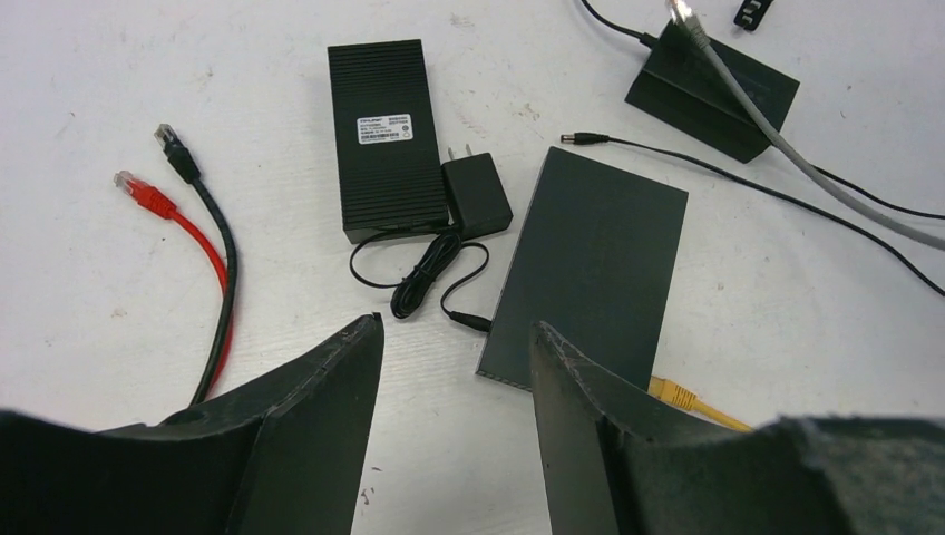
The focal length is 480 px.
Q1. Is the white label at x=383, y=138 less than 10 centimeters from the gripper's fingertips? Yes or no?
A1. No.

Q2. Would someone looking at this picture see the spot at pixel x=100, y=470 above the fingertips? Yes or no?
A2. No.

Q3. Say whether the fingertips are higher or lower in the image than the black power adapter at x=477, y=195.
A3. Lower.

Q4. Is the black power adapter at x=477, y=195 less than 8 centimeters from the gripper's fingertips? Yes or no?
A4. No.

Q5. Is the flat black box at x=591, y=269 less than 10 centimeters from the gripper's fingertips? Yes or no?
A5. No.

